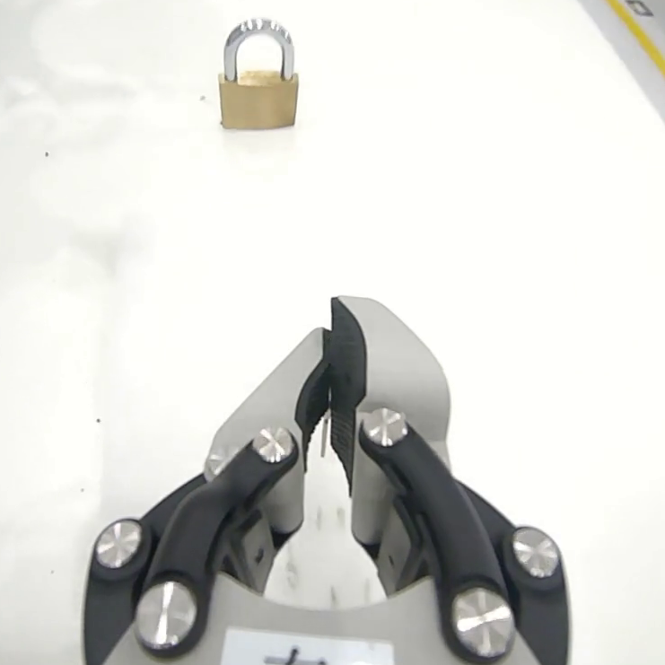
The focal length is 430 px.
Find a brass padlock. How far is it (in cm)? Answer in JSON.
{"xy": [252, 99], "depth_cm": 24.5}
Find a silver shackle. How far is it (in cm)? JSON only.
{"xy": [256, 26], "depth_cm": 21.6}
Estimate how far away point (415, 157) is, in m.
0.268
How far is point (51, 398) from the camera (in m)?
0.188
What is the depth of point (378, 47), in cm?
30.8
